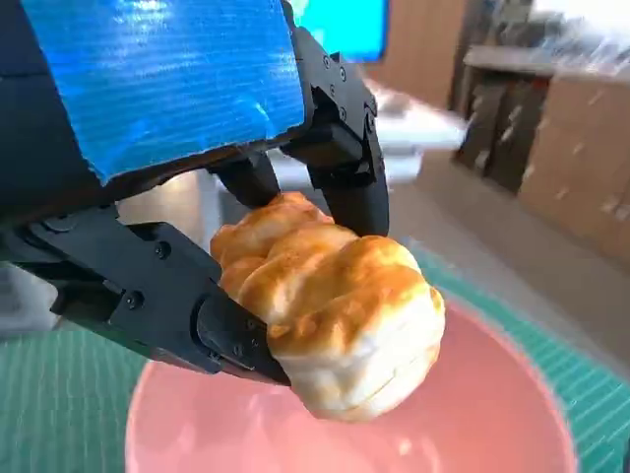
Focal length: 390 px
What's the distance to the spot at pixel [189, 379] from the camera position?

19.4cm

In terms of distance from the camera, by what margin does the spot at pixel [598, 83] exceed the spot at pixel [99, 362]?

181.4cm

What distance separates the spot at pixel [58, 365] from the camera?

31.6cm

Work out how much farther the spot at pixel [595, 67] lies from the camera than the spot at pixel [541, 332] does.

182.4cm

